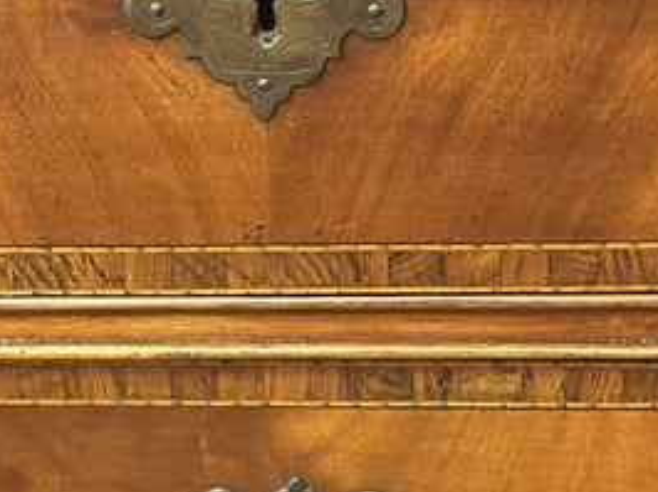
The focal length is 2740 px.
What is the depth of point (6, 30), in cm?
101.3
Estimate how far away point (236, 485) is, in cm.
108.6
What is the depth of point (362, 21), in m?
1.002
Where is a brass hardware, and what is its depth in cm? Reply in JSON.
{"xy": [263, 23], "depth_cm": 101.4}
